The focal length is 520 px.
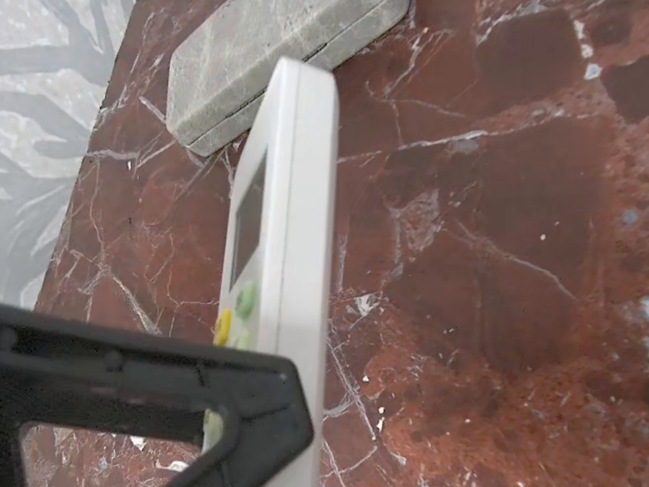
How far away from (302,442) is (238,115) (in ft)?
0.91

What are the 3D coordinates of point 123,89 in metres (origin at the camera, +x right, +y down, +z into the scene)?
(-0.190, -0.131, 0.493)

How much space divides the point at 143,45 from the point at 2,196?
210mm

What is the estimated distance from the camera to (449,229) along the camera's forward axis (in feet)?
0.76

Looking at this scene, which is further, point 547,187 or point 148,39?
point 148,39

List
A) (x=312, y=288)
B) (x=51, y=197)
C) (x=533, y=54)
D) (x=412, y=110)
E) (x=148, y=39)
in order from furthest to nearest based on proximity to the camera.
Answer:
(x=51, y=197) → (x=148, y=39) → (x=412, y=110) → (x=533, y=54) → (x=312, y=288)

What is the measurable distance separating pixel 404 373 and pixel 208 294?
0.14 meters

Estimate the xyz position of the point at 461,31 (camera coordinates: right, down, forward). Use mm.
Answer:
(62, -89, 265)

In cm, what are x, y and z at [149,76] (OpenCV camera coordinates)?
(-15.5, -13.3, 46.6)

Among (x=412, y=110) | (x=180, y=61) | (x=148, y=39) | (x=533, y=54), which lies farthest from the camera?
(x=148, y=39)

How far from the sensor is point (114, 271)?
15.69 inches

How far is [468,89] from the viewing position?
0.823ft

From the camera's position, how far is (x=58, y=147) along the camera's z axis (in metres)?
0.57

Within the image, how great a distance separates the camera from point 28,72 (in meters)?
0.54

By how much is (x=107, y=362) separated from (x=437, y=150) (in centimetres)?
20.0

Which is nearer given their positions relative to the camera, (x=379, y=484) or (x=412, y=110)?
(x=379, y=484)

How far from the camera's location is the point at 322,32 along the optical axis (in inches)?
11.40

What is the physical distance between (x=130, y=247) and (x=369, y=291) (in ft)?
0.76

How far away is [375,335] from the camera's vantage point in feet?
0.77

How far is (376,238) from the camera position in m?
0.25

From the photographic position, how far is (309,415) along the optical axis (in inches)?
3.36

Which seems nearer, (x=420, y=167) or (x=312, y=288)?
(x=312, y=288)
